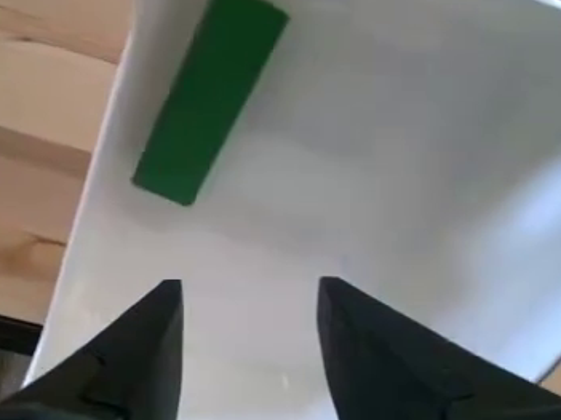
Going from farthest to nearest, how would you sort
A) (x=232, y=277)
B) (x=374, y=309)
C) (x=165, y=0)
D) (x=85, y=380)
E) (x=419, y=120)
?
1. (x=232, y=277)
2. (x=419, y=120)
3. (x=165, y=0)
4. (x=374, y=309)
5. (x=85, y=380)

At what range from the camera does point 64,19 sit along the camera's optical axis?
168mm

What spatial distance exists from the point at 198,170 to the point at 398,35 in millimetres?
81

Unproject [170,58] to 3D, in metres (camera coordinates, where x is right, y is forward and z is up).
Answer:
(-0.037, 0.169, 0.051)

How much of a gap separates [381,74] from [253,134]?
0.156 ft

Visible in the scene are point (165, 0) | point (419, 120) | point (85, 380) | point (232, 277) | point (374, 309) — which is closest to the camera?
point (85, 380)

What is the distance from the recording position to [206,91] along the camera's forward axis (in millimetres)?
175

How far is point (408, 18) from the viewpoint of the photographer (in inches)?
6.85

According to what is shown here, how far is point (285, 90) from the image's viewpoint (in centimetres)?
18.0

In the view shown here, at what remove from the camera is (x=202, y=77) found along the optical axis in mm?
172

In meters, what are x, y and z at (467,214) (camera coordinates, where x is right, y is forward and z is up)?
(0.068, 0.203, -0.002)

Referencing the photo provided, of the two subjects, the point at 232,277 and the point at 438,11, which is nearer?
the point at 438,11

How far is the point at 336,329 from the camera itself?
0.094 m

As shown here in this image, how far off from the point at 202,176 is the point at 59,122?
57 millimetres

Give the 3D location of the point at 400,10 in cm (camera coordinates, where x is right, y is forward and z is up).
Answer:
(3.7, 17.2, 6.4)

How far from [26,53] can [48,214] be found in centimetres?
6.6

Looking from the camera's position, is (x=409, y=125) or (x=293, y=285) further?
(x=293, y=285)

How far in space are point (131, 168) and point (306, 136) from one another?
0.064 metres

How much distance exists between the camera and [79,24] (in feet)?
0.555

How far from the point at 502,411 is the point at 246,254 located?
6.07 inches

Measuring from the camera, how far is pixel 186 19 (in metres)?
0.164

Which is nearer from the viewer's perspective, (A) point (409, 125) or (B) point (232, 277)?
(A) point (409, 125)

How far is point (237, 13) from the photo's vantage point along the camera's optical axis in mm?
164
